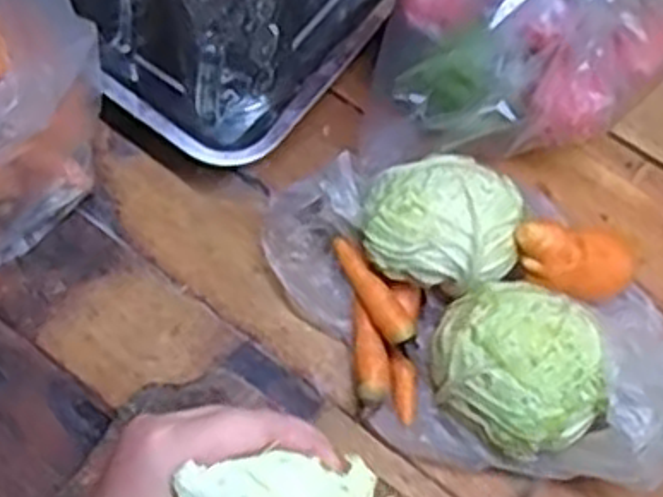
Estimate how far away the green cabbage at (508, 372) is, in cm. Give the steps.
Endpoints: (518, 281), (518, 462)
Physical size: about 10.1 cm
Apparent size = 462 - 281 = 181 px
Focal length: about 1020 px
Distance from the camera = focal length * physical size / apparent size = 1020 * 10.1 / 181 = 56.9 cm
